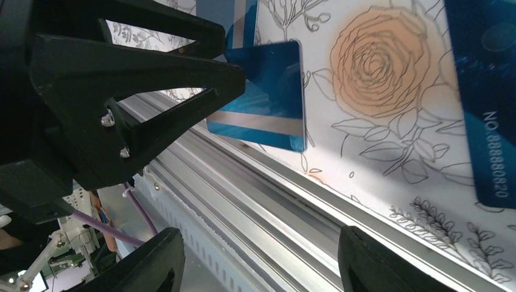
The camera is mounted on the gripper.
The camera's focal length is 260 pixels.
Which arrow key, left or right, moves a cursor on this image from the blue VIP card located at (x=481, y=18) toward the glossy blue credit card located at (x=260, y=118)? left
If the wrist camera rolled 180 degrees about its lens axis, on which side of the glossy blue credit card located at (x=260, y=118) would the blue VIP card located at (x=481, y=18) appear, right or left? left
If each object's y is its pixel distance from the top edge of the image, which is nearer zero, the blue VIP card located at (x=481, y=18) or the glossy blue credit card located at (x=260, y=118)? the blue VIP card
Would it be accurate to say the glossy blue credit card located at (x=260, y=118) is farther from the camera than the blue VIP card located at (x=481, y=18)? yes
